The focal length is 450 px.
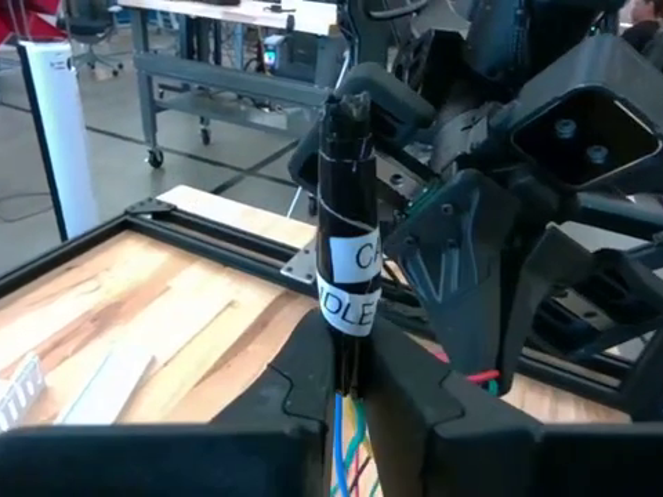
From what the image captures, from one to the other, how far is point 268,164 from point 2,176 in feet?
5.53

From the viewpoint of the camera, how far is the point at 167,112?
3.90m

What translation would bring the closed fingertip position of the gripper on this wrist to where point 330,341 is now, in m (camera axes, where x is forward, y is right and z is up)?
(-0.022, -0.004, 0.002)

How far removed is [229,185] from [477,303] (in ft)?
9.04

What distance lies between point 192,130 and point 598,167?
374.6 cm

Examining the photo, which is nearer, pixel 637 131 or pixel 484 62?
pixel 637 131

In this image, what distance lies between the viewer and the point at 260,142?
138.63 inches

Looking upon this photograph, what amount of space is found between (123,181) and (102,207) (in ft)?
1.15

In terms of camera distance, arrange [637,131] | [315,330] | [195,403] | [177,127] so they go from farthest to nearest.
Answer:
[177,127] → [195,403] → [637,131] → [315,330]

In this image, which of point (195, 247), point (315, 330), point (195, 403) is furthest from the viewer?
point (195, 247)

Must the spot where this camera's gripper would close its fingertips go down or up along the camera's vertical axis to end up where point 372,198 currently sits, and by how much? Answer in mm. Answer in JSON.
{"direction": "up", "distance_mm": 29}

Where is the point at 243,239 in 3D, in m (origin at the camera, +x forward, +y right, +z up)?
(0.700, -0.140, 0.014)

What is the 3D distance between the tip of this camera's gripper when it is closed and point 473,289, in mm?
94

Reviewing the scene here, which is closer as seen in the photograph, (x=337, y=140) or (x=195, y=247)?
(x=337, y=140)

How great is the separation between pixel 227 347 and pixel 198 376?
53 millimetres

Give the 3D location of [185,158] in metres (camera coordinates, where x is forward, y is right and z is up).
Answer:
(3.133, -1.044, 0.645)

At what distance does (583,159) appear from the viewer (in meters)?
0.19

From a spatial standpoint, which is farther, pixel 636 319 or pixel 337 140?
pixel 636 319

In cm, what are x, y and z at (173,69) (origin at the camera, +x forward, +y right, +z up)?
(253.8, -92.0, 103.6)

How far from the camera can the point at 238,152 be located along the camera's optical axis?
3305 millimetres

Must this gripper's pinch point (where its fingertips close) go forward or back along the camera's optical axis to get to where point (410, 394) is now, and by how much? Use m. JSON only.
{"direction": "back", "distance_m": 0.044}

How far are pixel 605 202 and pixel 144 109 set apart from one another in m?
2.76

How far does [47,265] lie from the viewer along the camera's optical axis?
593 mm

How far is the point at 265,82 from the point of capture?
235.8cm

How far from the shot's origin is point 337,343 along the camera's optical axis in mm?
91

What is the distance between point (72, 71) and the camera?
1531 millimetres

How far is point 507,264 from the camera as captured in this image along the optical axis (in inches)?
8.03
